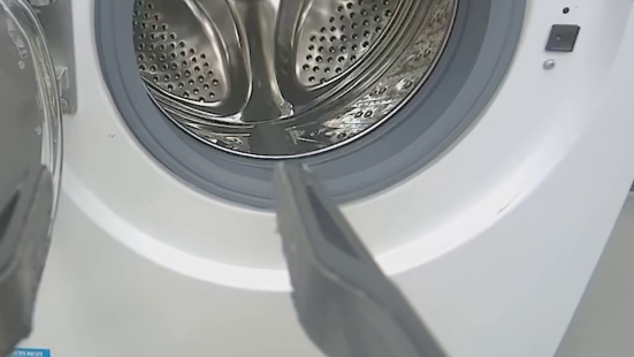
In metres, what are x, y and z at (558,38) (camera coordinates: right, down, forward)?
(0.190, -0.114, 0.511)

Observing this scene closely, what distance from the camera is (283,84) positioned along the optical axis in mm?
905

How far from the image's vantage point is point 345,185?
0.544 m

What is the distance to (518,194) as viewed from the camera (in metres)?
0.564

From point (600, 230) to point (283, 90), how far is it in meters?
0.475

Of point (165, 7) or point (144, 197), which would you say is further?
point (165, 7)

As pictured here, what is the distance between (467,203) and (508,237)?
0.049 metres

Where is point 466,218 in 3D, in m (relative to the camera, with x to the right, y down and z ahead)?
(0.132, 0.036, 0.576)

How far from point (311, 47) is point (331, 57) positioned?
0.036 m

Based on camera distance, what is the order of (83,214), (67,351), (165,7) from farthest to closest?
(165,7) → (67,351) → (83,214)

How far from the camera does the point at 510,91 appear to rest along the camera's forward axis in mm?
529

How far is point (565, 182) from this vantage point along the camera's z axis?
0.561 m

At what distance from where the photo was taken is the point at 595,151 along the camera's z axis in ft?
1.805

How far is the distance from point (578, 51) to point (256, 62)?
1.535 feet

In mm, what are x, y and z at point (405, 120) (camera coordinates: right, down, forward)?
(77, -54, 556)

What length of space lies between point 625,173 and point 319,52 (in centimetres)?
44.5

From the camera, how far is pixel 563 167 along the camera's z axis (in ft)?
1.813

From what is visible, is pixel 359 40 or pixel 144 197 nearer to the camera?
pixel 144 197

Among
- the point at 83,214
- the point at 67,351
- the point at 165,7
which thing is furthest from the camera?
the point at 165,7

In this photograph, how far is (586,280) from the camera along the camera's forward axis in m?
0.631

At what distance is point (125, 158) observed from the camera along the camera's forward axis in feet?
1.580

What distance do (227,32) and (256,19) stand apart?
0.154ft
